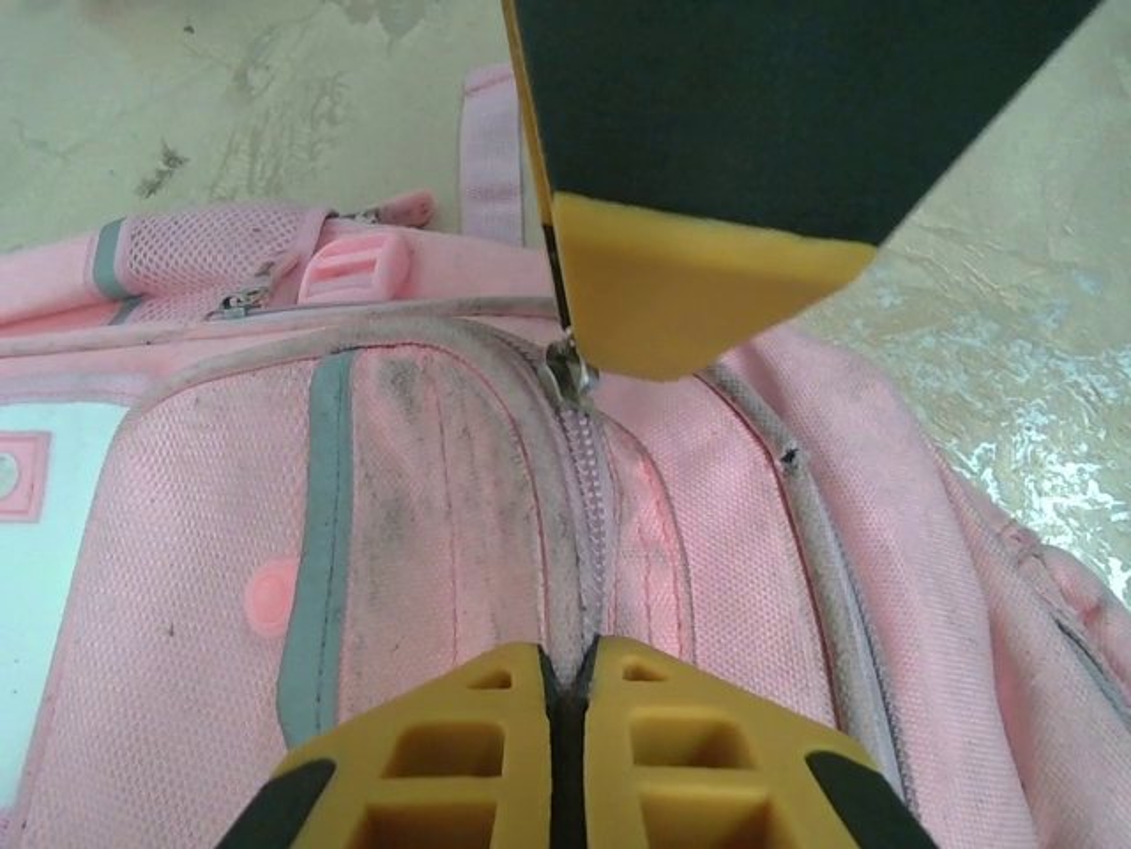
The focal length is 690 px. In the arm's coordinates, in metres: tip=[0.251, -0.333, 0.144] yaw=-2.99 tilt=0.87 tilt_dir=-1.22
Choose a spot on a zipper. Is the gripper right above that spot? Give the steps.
Zipper: at (591, 513)
Where the gripper would land: (659, 690)
Error right in the image ≈ 0.004 m
Error up in the image ≈ 0.021 m
Image right, in the arm's axes = (cos(yaw), sin(yaw)) = (cos(-2.99), sin(-2.99)) = (-0.989, -0.151)
Image up, in the arm's axes = (-sin(yaw), cos(yaw)) = (0.151, -0.989)
Move = error right × image right + error up × image up = 0.004 × (-0.989, -0.151) + 0.021 × (0.151, -0.989) = (-0.001, -0.021) m
New position = tip + move = (0.251, -0.333) + (-0.001, -0.021) = (0.250, -0.354) m
Distance to move = √((-0.001)² + (-0.021)²) = 0.021 m
Lined up (within 0.02 m)? 0.021 ≥ 0.02, so no
